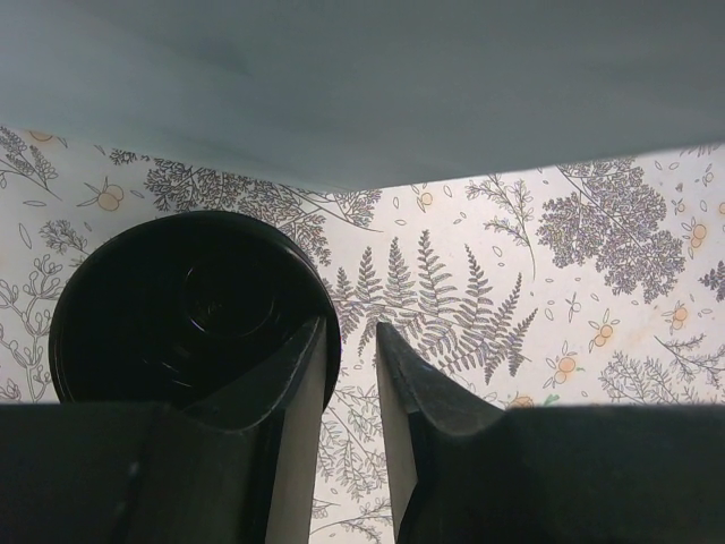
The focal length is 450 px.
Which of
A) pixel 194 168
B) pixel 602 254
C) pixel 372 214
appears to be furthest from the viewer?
pixel 602 254

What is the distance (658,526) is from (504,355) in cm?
28.7

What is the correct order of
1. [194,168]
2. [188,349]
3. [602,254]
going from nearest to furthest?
[188,349] < [194,168] < [602,254]

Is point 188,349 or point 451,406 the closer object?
point 451,406

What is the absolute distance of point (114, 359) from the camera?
15.7 cm

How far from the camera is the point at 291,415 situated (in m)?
0.071

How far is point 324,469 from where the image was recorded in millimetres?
293

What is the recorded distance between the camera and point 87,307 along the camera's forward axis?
0.151 metres

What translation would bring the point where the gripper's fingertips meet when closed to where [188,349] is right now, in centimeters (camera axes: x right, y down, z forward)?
(-6.9, 1.3, 3.8)

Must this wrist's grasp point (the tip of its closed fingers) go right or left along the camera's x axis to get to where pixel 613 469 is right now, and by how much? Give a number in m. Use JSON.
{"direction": "right", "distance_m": 0.019}

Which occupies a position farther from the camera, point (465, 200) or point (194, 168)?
point (465, 200)

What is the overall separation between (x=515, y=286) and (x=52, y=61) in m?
0.294

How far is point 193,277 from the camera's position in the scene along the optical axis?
8.06 inches

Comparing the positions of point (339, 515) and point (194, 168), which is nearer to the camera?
point (194, 168)

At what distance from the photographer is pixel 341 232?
267 mm

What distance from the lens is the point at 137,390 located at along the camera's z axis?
0.157 meters

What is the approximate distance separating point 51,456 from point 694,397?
1.381 feet

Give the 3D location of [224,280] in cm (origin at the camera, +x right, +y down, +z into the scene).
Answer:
(-6.1, 0.2, 21.0)

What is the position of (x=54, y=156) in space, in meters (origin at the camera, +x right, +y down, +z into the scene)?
(-0.160, -0.064, 0.235)

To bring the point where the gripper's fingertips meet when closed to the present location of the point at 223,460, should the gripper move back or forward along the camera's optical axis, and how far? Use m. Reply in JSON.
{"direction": "back", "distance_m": 0.105}

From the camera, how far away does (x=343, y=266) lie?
271mm

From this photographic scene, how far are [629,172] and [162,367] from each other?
30.3 centimetres

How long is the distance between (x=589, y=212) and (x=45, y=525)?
1.059 feet

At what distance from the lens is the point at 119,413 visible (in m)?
0.033

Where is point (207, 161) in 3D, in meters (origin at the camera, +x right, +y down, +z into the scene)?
(-0.081, -0.064, 0.247)

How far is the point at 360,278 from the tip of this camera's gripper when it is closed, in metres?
0.126

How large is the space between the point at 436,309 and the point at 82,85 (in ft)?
0.778
